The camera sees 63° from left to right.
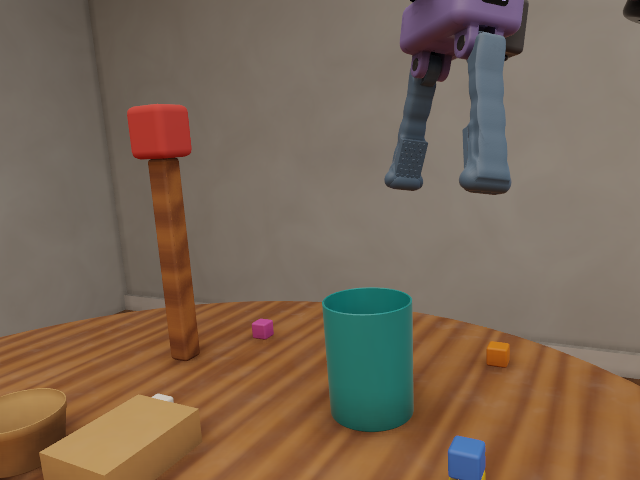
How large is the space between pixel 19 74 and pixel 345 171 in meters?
1.826

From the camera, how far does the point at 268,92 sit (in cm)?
268.5

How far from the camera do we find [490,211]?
7.491 ft

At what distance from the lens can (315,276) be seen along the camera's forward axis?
2768 mm

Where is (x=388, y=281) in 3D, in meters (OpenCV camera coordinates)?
(0.337, 0.204, 2.576)

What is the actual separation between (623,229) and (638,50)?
0.670 metres

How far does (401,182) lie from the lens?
16.17 inches

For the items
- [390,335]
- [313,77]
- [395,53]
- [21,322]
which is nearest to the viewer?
[390,335]

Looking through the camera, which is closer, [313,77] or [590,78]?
[590,78]

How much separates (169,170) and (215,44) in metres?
2.355

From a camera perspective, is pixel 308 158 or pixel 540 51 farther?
pixel 308 158

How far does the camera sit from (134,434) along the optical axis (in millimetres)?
462

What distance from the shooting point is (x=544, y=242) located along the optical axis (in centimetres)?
220.5

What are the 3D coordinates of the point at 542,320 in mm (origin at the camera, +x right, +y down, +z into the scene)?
(966, 349, 2270)

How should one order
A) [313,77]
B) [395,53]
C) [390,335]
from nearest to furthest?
[390,335]
[395,53]
[313,77]

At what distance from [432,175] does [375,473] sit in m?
2.043

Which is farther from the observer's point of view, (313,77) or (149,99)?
(149,99)

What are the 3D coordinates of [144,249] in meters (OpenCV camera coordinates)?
(-1.116, 0.060, 3.328)

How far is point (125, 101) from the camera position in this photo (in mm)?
3158

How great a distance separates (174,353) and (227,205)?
2.296 m

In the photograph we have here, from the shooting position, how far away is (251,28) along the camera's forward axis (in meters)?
2.659

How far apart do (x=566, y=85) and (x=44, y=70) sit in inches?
105.03

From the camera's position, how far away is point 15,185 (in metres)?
2.791
